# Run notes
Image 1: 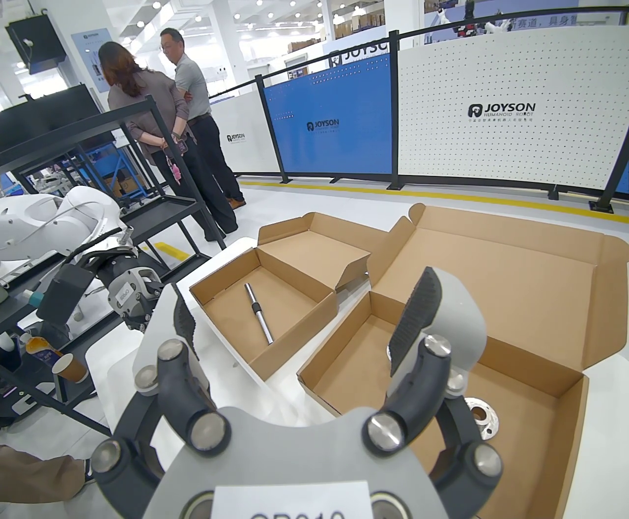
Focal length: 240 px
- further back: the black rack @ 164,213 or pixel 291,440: The black rack @ 164,213.
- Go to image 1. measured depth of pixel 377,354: 40.8 cm.
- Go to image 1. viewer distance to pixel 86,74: 235.6 cm.
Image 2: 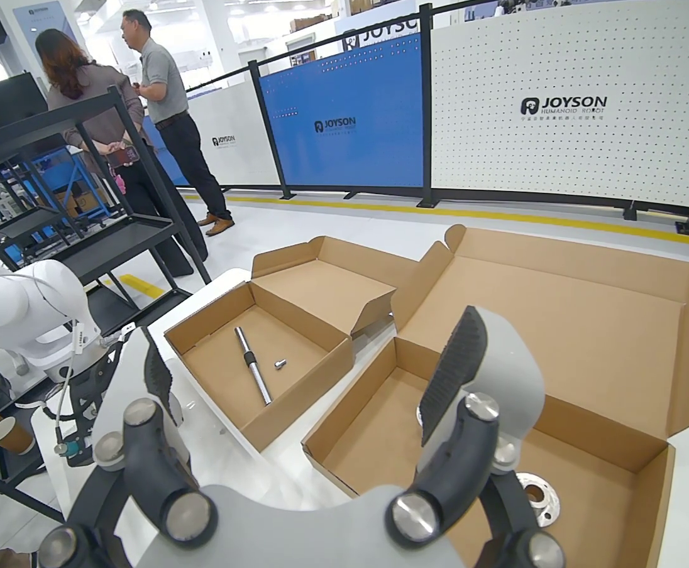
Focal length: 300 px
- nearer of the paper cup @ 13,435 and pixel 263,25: The paper cup @ 13,435.
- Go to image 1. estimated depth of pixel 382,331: 43.8 cm.
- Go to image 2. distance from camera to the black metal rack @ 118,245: 72.7 cm.
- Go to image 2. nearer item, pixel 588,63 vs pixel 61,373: Pixel 61,373.
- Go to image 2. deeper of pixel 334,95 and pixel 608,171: Pixel 334,95.
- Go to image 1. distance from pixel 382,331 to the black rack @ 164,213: 74.4 cm.
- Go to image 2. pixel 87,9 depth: 275.8 cm.
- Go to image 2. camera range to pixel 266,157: 278.4 cm.
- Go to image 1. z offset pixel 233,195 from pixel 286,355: 192.4 cm.
